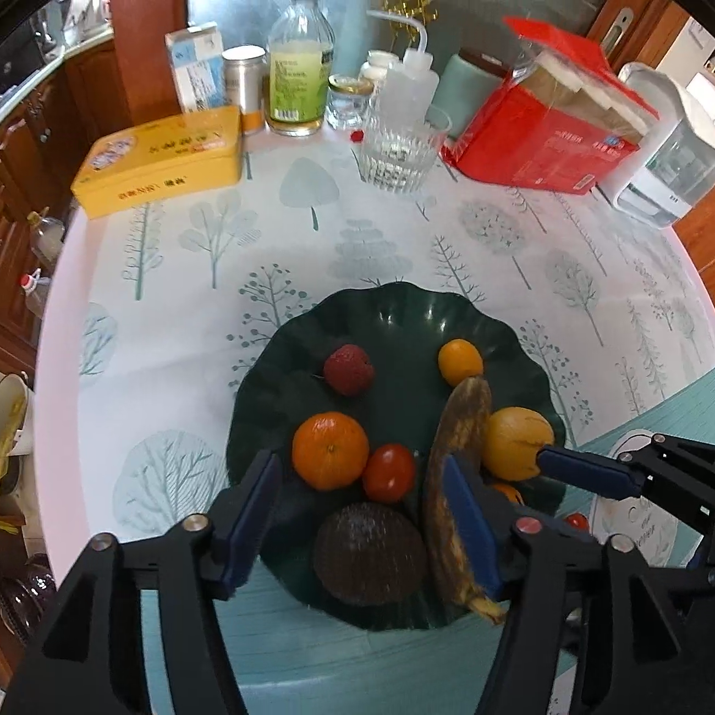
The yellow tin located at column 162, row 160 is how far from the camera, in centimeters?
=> 23.1 centimeters.
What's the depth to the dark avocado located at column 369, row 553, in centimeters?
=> 14.9 centimeters.
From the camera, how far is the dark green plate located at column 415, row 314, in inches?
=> 9.7 inches.
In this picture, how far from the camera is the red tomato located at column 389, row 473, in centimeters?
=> 19.1 centimeters.
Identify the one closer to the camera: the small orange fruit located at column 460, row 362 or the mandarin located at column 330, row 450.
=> The mandarin.
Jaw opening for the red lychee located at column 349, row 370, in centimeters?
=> 3.3 centimeters.
